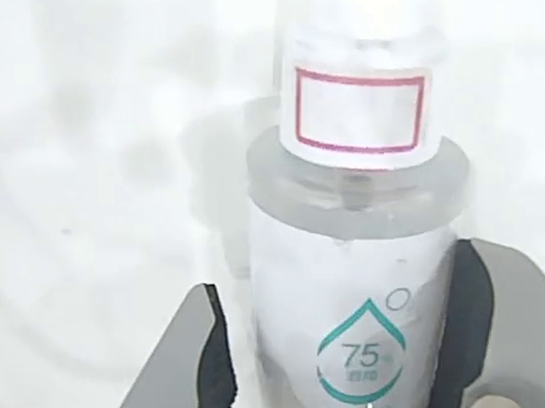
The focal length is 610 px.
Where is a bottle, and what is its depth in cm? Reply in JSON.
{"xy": [354, 187], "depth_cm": 9.5}
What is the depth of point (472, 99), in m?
0.120
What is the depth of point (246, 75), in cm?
11.8
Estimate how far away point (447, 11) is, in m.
0.110
